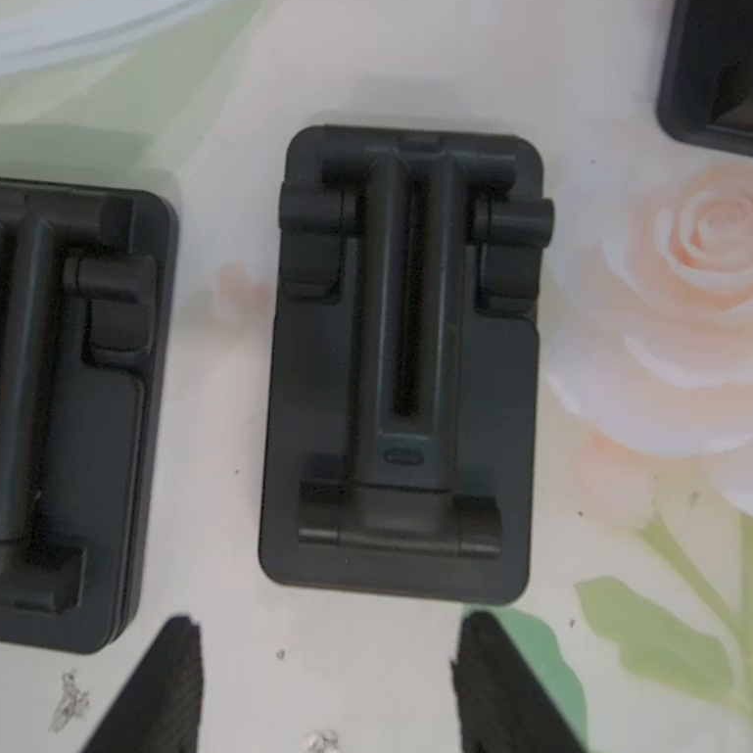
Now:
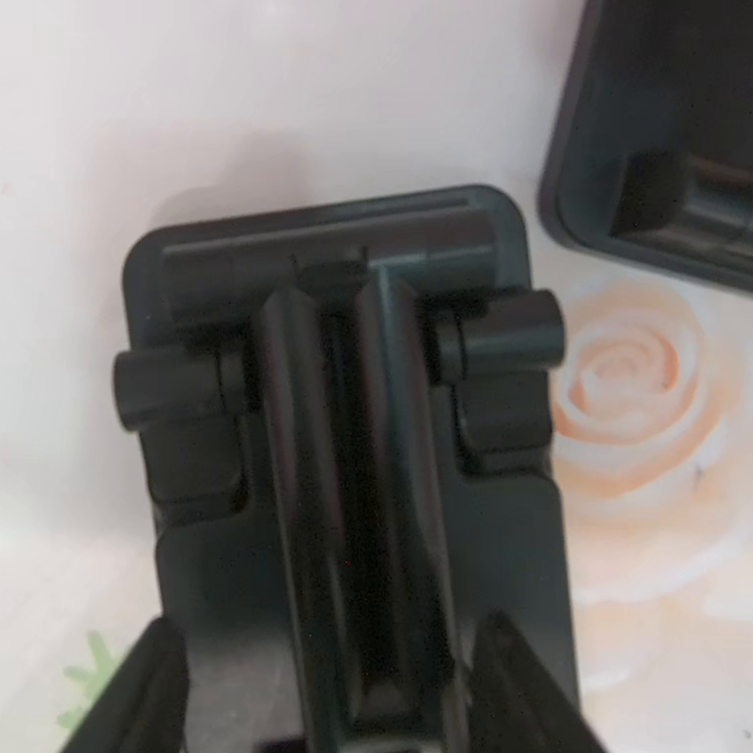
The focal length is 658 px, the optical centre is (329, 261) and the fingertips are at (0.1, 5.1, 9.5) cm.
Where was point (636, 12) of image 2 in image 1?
out of view
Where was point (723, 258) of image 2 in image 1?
out of view
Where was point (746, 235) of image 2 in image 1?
out of view
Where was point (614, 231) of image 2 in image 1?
[712, 118]
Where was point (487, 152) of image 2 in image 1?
[613, 87]
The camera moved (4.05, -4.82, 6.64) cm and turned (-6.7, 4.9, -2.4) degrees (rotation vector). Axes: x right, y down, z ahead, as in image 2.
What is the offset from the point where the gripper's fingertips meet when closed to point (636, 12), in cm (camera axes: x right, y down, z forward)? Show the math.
Match in image 1: out of view, so can't triangulate
Estimated depth ≈ 11.6 cm
Right of the camera ≈ 5.4 cm
Down from the camera ≈ -4.1 cm
Offset = (right, down, depth) - fingertips = (5.4, -4.1, 11.6) - (0.1, 5.1, 9.5) = (5.3, -9.2, 2.1) cm
Between the fingers? no
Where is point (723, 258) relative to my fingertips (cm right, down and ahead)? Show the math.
Match in image 1: out of view, so can't triangulate
Estimated depth ≈ 11.7 cm
Right of the camera = (x - centre x) * depth / focal length = (723 - 329) * 11.7 / 658 = 7.0 cm
Down from the camera = (y - centre y) * depth / focal length = (258 - 261) * 11.7 / 658 = -0.1 cm
Offset = (right, down, depth) - fingertips = (7.0, -0.1, 11.7) - (0.1, 5.1, 9.5) = (6.9, -5.2, 2.2) cm
Between the fingers? no
